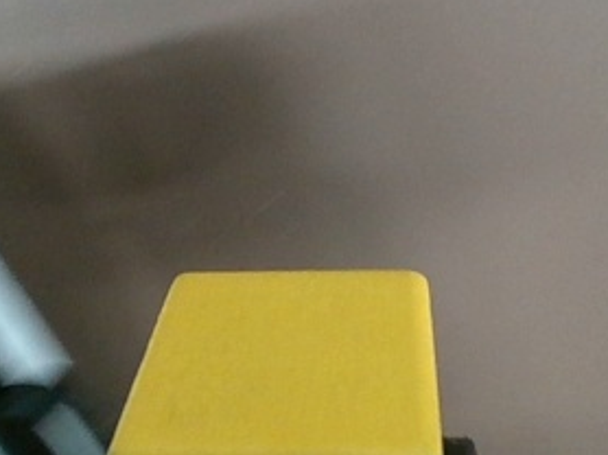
How much distance lies between pixel [416, 36] and pixel [103, 294], point to point in centimetres? 24.1
how far apart pixel [361, 232] and pixel [595, 403]
Give it in centimetres. 17.5
camera-to-pixel [361, 232] minus camera-to-pixel [392, 309] in centimetres? 28.4
Find the depth of pixel [29, 217]. Give it in centimetres. 47.2
Of the two, pixel [366, 265] and pixel [416, 36], which one is farther back? pixel [366, 265]
How far is pixel [392, 309] located from pixel [29, 217] in centimetres? 35.5
What's the distance from my viewpoint to pixel [595, 403] in centimetres? 48.7
